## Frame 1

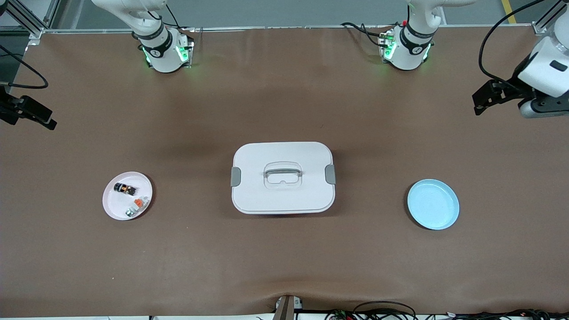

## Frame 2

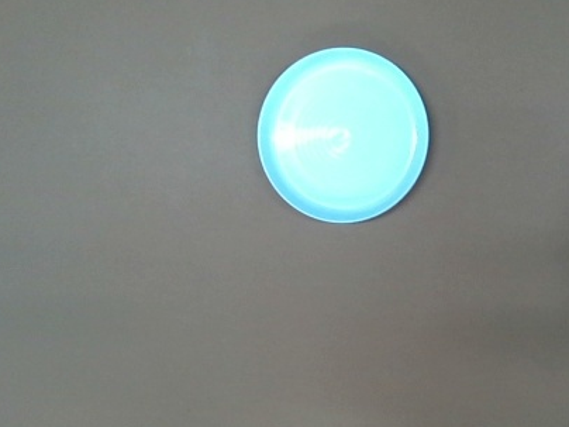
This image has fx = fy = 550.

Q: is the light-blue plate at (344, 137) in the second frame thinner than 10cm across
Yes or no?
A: No
